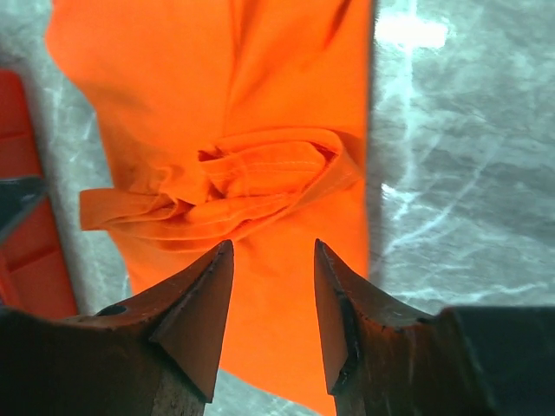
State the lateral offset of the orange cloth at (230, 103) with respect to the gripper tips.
Left: 2.6 cm.
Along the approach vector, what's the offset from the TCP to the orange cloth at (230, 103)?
8.6 cm.
